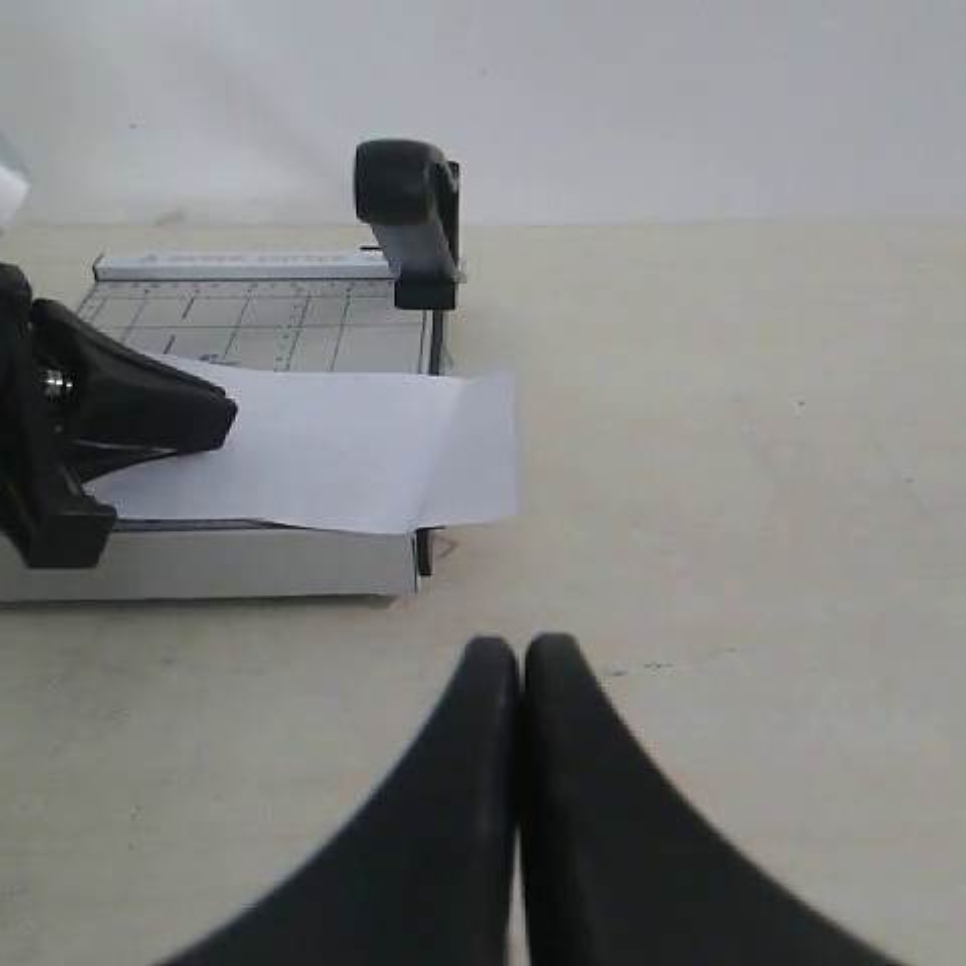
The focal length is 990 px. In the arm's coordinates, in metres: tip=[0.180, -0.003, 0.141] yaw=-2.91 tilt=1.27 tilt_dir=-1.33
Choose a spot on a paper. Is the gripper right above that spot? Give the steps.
Paper: at (333, 451)
Going straight down, the gripper lands: below the picture
Offset right in the picture ≈ -0.077 m
Offset up in the picture ≈ 0.237 m
Picture right, in the arm's axes = (cos(yaw), sin(yaw)) = (cos(-2.91), sin(-2.91)) = (-0.973, -0.230)
Picture up, in the arm's axes = (-sin(yaw), cos(yaw)) = (0.230, -0.973)
Move = offset right × picture right + offset up × picture up = -0.077 × (-0.973, -0.230) + 0.237 × (0.230, -0.973) = (0.129, -0.213) m
Goal = tip + move = (0.180, -0.003) + (0.129, -0.213) = (0.309, -0.216) m
Length of the move = √(0.129² + (-0.213)²) = 0.249 m
Lined up (within 0.02 m)? 0.249 ≥ 0.02, so no
